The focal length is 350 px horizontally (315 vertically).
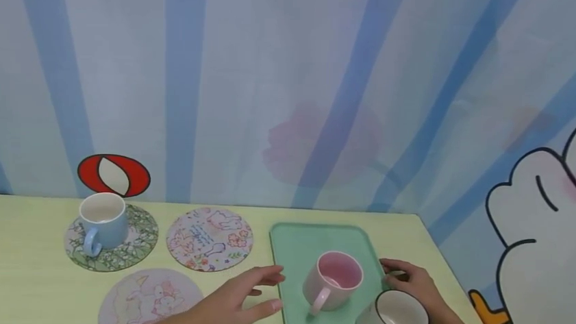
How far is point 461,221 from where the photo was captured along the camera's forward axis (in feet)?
2.619

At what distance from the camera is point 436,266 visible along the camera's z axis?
779 mm

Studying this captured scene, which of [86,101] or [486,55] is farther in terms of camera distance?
[486,55]

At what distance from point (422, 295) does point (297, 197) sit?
316 millimetres

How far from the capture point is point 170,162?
668 millimetres

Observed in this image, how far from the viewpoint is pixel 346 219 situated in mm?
840

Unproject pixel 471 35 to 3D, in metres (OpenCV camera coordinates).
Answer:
(0.277, -0.215, 0.611)

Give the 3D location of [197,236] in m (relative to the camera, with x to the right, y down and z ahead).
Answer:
(-0.184, 0.169, 0.699)

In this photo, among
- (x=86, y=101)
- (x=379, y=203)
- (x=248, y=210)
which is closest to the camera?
(x=86, y=101)

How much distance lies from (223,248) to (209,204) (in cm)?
12.5

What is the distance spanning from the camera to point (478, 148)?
2.446 ft

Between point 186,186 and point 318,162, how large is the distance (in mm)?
280

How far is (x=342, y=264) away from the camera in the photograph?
0.624 metres

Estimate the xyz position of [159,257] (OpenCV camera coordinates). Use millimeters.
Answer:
(-243, 201, 635)

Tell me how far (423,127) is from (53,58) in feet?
2.136

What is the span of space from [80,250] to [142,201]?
171mm

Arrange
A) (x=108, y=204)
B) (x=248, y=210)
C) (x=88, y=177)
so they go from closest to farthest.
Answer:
(x=108, y=204)
(x=88, y=177)
(x=248, y=210)

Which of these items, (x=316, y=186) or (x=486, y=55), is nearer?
(x=486, y=55)

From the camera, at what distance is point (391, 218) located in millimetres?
887

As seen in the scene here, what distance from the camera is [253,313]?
46.7cm

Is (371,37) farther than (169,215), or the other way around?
(169,215)

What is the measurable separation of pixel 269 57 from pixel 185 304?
0.478m

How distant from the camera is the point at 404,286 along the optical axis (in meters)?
0.662
